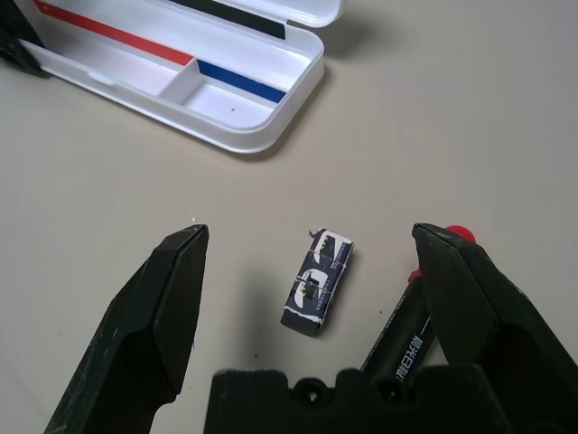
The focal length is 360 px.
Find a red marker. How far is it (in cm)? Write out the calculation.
Location: (412, 316)
Edge pixels: (388, 323), (429, 344)
Size in pixels = √((429 − 388)² + (344 − 323)²) = 46 px
Actual size ≈ 1.7 cm
Depth = focal length × actual size ÷ size in pixels = 360 × 1.7 ÷ 46 = 13.3 cm
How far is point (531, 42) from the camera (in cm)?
22.3
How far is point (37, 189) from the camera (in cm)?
18.0
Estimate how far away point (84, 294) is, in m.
0.157
